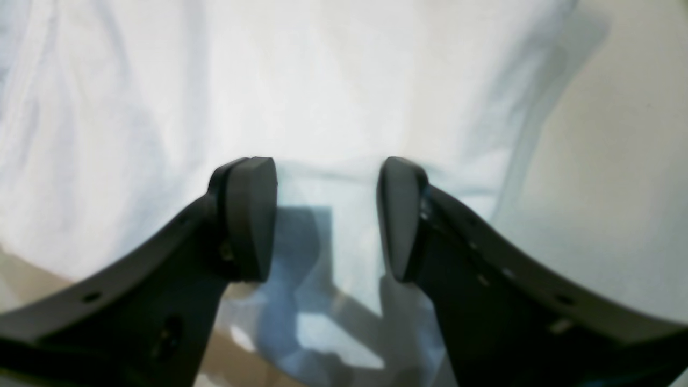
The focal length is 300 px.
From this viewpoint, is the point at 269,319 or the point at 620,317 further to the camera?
the point at 269,319

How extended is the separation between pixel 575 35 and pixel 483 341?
0.119 metres

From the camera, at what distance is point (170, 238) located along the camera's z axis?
0.236 ft

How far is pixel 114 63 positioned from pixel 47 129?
42 mm

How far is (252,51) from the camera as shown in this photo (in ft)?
0.424

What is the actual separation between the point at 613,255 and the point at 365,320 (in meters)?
0.099

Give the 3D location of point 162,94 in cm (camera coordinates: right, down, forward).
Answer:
(-8.1, -4.4, 13.0)

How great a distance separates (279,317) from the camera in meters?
0.121

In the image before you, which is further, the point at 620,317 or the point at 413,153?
the point at 413,153

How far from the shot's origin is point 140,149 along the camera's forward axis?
0.424 feet

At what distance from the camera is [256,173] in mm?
88

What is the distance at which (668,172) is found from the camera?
4.24 inches

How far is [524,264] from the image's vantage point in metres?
0.061

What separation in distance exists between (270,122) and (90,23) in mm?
92

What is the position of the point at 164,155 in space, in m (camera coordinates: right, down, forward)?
(-0.079, -0.017, 0.129)

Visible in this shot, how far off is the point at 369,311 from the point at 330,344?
0.069 ft

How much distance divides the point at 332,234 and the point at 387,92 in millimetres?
64

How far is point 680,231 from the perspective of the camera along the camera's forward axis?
109mm

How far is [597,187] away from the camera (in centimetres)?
11.2

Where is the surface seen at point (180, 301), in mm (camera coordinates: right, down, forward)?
(-39, 25, 69)

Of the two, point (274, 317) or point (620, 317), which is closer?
point (620, 317)
